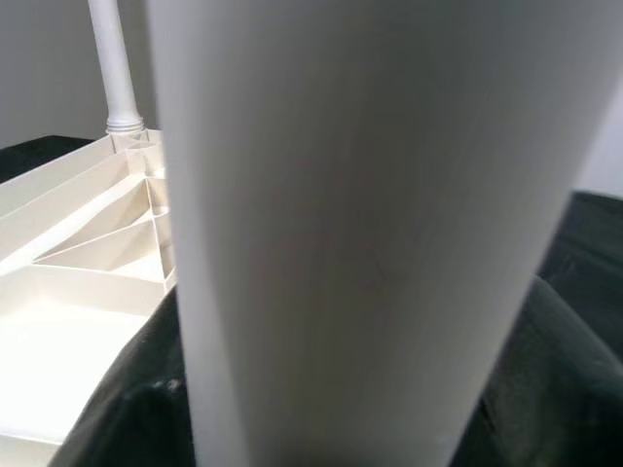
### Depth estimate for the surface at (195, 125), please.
Maybe 75 millimetres.

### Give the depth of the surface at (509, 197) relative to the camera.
Its depth is about 64 millimetres.

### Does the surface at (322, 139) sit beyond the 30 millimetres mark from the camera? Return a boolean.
true

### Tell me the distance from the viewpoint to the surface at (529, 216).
67 millimetres from the camera.

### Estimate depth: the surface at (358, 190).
64 millimetres.

